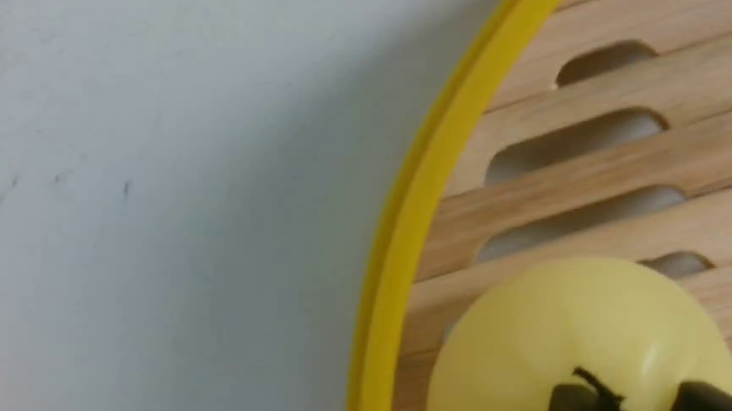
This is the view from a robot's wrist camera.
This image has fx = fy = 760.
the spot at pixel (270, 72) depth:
18 cm
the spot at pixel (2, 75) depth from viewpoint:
18 cm
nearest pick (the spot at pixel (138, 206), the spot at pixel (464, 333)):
the spot at pixel (464, 333)
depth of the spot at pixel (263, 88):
18 cm
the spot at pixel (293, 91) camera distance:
18 cm
